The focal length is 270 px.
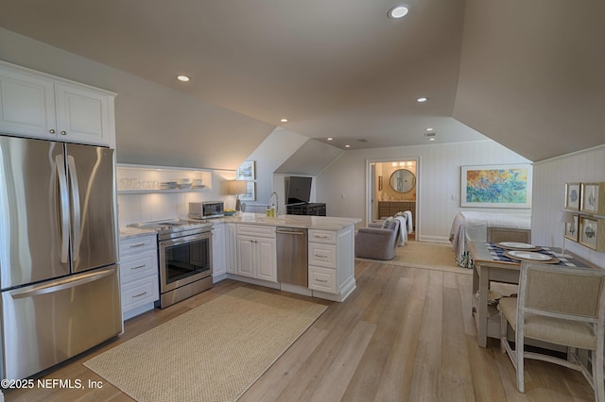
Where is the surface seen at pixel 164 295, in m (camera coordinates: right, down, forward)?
(-1.68, 1.16, 3.29)

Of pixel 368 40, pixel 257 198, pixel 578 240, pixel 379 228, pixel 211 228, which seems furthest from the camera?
pixel 257 198

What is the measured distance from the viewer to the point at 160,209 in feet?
13.1

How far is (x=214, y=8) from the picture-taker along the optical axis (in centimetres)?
166

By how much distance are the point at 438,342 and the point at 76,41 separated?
4.00 m

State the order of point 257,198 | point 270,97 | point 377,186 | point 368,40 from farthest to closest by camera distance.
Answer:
point 377,186
point 257,198
point 270,97
point 368,40

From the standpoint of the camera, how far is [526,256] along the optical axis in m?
2.42

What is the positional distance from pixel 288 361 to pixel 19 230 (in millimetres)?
2307

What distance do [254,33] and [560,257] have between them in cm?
327

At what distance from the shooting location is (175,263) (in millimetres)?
3455

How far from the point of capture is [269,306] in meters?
3.32

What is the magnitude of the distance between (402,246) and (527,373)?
14.3 feet

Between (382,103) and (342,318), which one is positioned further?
(382,103)

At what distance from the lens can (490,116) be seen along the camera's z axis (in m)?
3.21

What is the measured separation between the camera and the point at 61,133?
225 centimetres

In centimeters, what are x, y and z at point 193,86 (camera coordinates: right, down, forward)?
(-119, -125, 294)

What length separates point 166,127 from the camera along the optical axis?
349cm

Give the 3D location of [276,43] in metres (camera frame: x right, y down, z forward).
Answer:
(-0.20, -1.21, 2.07)

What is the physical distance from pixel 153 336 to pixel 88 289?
757 millimetres

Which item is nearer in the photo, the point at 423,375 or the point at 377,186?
the point at 423,375

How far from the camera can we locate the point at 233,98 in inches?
131

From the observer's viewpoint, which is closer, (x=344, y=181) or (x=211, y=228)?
(x=211, y=228)

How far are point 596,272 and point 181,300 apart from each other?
3969 mm
